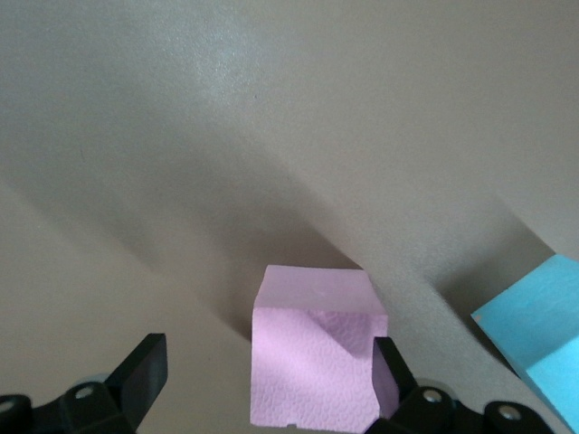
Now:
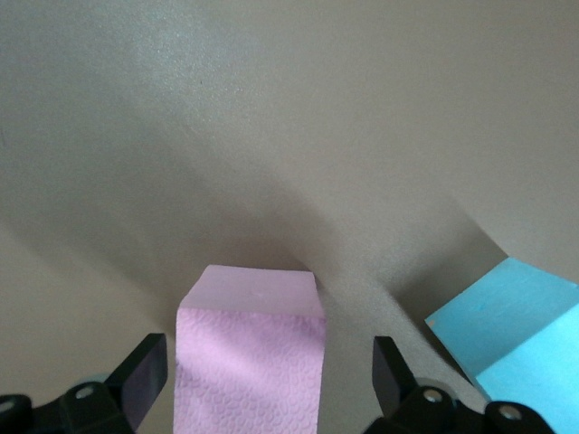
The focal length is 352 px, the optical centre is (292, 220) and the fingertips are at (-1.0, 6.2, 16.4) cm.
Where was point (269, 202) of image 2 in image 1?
[320, 205]
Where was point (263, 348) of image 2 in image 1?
[330, 342]
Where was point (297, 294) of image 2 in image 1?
[356, 292]
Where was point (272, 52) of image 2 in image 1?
[321, 65]
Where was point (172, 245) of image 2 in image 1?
[232, 247]
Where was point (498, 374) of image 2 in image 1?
[549, 368]
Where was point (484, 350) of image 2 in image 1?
[533, 345]
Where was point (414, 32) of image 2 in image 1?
[459, 37]
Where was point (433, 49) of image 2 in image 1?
[478, 53]
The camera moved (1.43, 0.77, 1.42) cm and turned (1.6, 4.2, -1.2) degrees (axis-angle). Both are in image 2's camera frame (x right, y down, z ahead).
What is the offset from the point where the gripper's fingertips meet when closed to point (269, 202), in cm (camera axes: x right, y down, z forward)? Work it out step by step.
Same point in image 1: (320, 205)
Lens distortion: small
Without the rotation = (320, 205) rotated by (-1.6, -4.2, 1.2) degrees = (294, 215)
Shift in x = 294 − 269 = 25 px
Pixels from centre = 294 − 292 = 2 px
Depth = (focal length × move right − pixels from centre × move ahead) ÷ shift = (352 × 1.43 − 2 × 1.42) ÷ 25 = (503.36 − 2.84) ÷ 25 = 500.52 ÷ 25 = 20.0 cm
Right of the camera = (x − centre x) × depth ÷ focal length = (269 − 292) × 20.0 ÷ 352 = -1.3 cm
Down from the camera = (y − centre y) × depth ÷ focal length = (202 − 220) × 20.0 ÷ 352 = -1.0 cm
Offset = (right, down, depth) − fingertips = (-1.3, -1.0, 20.0) − (-1.0, 6.2, 16.4) = (-0.3, -7.2, 3.6) cm
Would closing now pinch that exact spot? no
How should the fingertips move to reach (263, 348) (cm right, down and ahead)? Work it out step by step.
Same point in image 1: (330, 342)
Lens distortion: small
Without the rotation = (330, 342) rotated by (-1.6, -4.2, 1.2) degrees = (302, 353)
Shift in x = 302 − 263 = 39 px
Pixels from centre = 302 − 292 = 10 px
Depth = (focal length × move right − pixels from centre × move ahead) ÷ shift = (352 × 1.43 − 10 × 1.42) ÷ 39 = (503.36 − 14.2) ÷ 39 = 489.16 ÷ 39 = 12.5 cm
Right of the camera = (x − centre x) × depth ÷ focal length = (263 − 292) × 12.5 ÷ 352 = -1.0 cm
Down from the camera = (y − centre y) × depth ÷ focal length = (348 − 220) × 12.5 ÷ 352 = 4.5 cm
Offset = (right, down, depth) − fingertips = (-1.0, 4.5, 12.5) − (-1.0, 6.2, 16.4) = (0.0, -1.7, -3.9) cm
Would closing now pinch that exact spot? no
